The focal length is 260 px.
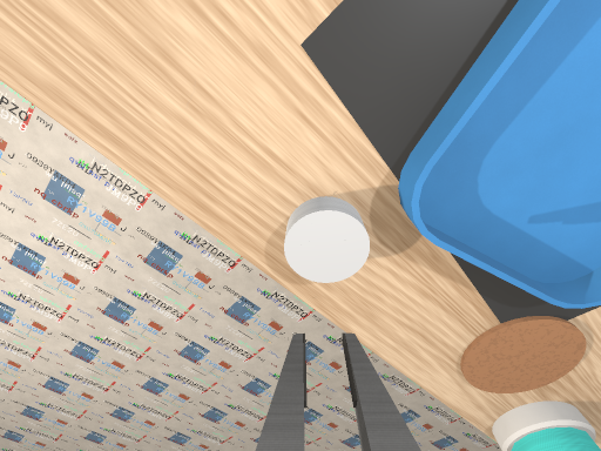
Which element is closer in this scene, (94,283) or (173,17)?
(173,17)

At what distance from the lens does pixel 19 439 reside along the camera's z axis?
1724 mm

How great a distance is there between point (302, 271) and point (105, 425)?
2.21 m

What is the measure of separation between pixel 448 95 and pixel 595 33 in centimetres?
6.9

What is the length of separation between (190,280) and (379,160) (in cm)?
106.1

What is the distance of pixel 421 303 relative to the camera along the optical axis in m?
0.22

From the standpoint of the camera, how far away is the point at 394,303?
8.64 inches

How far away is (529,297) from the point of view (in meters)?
0.21

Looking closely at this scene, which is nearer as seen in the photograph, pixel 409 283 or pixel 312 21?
pixel 312 21

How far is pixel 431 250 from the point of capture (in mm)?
195

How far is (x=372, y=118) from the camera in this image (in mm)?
153

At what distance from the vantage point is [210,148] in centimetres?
16.4

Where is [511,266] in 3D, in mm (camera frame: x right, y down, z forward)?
(155, 30, 195)

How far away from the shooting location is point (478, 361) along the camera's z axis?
9.56 inches

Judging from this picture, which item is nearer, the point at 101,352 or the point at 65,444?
the point at 101,352

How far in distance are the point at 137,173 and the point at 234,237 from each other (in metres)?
0.07

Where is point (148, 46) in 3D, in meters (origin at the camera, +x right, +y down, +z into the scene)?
(-0.081, -0.095, 0.140)
